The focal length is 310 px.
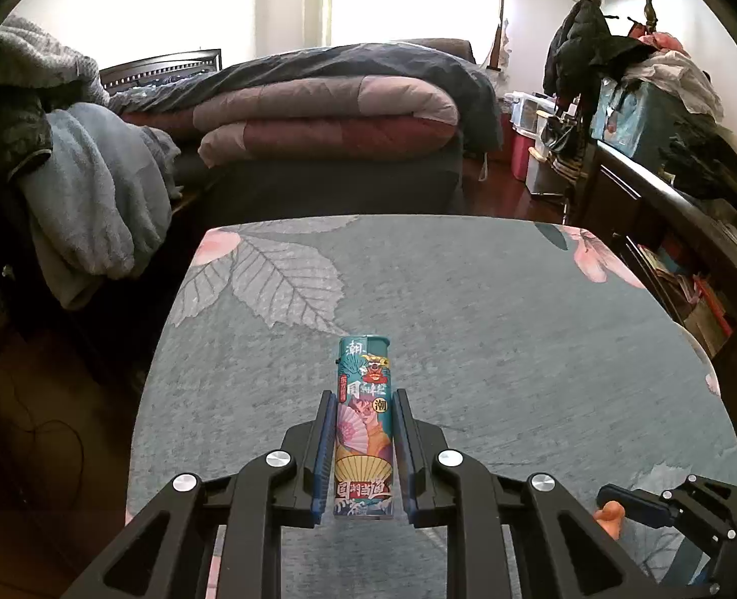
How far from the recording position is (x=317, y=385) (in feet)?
0.614

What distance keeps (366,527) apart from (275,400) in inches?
3.66

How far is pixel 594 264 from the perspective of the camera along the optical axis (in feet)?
1.068

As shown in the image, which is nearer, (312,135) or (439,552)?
(439,552)

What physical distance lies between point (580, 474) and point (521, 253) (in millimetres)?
248

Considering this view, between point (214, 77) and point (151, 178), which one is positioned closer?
point (151, 178)

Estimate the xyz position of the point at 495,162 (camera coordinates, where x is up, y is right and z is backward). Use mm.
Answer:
(1270, 1158, -2472)

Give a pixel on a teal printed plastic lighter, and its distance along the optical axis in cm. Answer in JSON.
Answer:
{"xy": [364, 428], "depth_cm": 10.5}

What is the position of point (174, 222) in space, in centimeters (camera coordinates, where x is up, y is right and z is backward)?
(17.3, -41.6, -56.0)

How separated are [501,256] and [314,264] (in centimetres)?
19.6

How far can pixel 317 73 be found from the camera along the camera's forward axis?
1.545 ft

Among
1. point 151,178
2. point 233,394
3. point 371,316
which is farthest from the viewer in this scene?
point 151,178

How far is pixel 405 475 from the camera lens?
7.5 centimetres

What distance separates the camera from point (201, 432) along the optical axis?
0.154m

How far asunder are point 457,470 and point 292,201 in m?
0.617

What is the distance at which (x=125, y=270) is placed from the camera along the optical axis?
36.2cm

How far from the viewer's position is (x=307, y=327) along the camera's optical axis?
22.4cm

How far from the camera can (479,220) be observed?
37.3 cm
